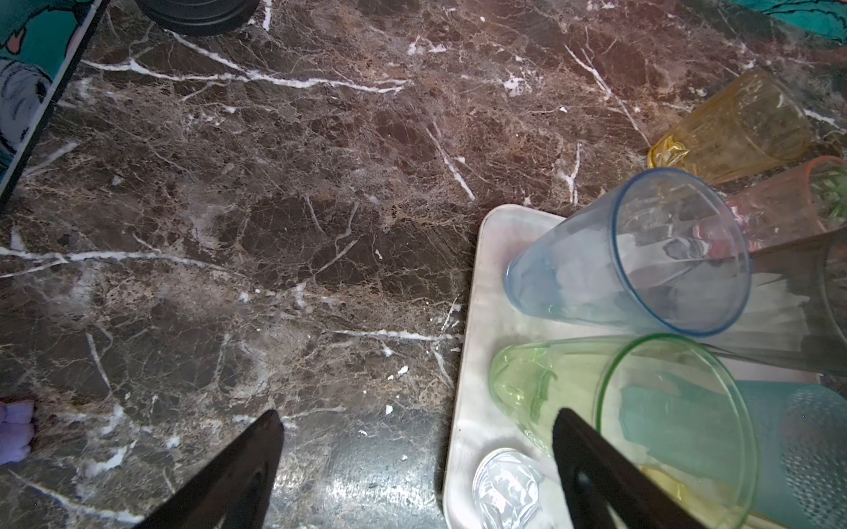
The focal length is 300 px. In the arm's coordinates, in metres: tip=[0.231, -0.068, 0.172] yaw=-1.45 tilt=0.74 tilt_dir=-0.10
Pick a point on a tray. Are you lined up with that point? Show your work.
Tray: pixel (498, 327)
Going straight down, the gripper lands at: (378, 369)
Error right in the image ≈ 0.108 m
Error up in the image ≈ 0.032 m
Image right, in the arm's axes = (cos(yaw), sin(yaw)) = (cos(-1.45), sin(-1.45)) = (0.121, -0.993)
Image up, in the arm's axes = (-sin(yaw), cos(yaw)) = (0.993, 0.121)
Move = error right * image right + error up * image up = 0.108 * (0.121, -0.993) + 0.032 * (0.993, 0.121) = (0.045, -0.103) m
New position = tip + move = (0.231, -0.068) + (0.045, -0.103) = (0.276, -0.171) m
Length of the move = sqrt(0.045^2 + (-0.103)^2) = 0.112 m
Lined up (within 0.02 m)? 0.112 >= 0.02, so no
